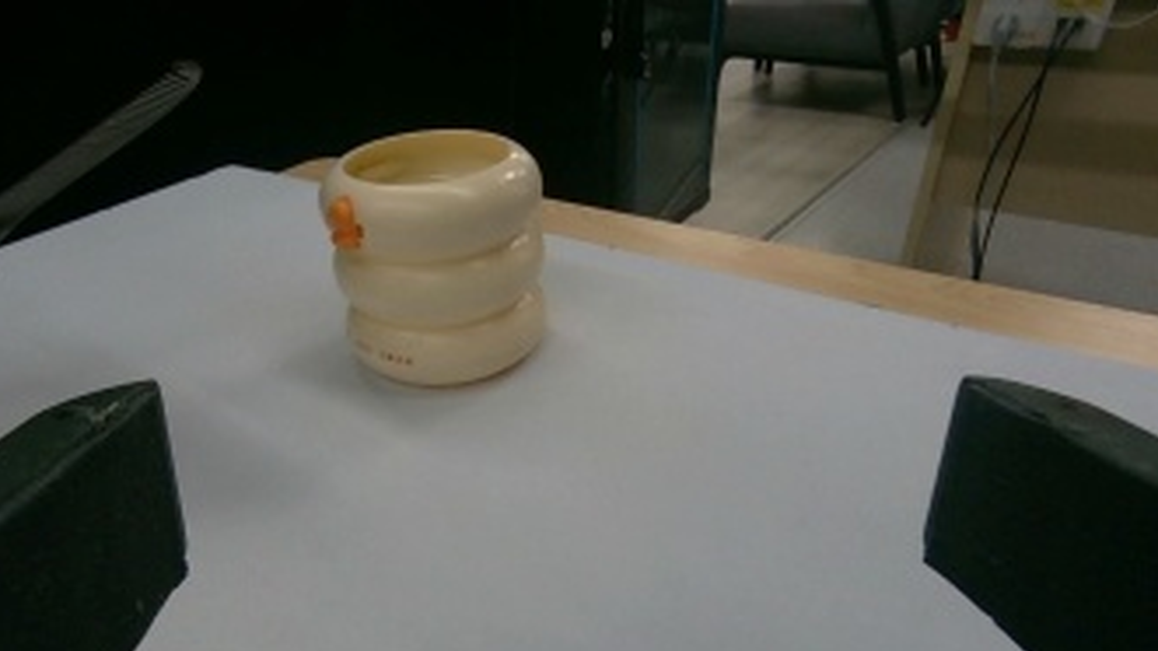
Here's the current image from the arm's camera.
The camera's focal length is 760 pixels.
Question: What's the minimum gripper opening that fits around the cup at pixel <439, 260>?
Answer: 3.8 inches.

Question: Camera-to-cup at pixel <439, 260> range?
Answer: 13.1 inches.

